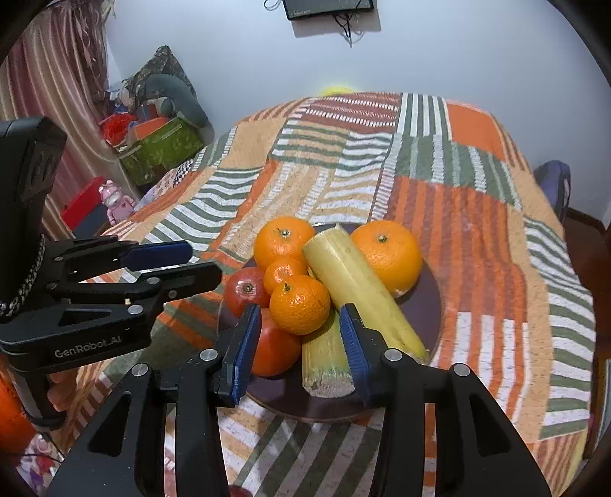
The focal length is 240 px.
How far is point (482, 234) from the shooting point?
211 millimetres

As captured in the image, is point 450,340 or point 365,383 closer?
point 365,383

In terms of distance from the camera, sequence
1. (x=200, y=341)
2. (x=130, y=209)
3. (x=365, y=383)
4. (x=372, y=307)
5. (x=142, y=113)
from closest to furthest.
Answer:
1. (x=365, y=383)
2. (x=372, y=307)
3. (x=200, y=341)
4. (x=130, y=209)
5. (x=142, y=113)

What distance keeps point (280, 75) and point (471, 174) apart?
1.148 meters

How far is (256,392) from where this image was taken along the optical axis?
150 millimetres

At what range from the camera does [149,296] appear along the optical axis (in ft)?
0.315

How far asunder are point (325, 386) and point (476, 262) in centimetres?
17.7

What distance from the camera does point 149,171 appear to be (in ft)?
3.916

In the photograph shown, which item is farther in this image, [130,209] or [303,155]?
[130,209]

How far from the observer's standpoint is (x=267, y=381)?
16.0 cm

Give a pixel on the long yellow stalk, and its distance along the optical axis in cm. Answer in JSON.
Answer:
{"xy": [359, 291], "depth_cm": 13.4}

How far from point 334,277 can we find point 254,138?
382 mm

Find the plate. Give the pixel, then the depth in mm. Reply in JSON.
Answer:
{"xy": [432, 306], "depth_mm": 161}

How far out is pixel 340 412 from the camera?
0.127m

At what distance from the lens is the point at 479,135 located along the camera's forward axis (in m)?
0.299

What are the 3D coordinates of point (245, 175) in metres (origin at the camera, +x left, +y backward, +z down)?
(0.094, -0.392, -0.138)

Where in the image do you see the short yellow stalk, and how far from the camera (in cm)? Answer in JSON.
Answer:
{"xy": [327, 363], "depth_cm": 12.9}

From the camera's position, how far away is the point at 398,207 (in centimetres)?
26.5

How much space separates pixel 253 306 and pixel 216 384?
50 millimetres

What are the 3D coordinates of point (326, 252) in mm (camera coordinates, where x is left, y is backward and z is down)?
(-17, -145, -1)
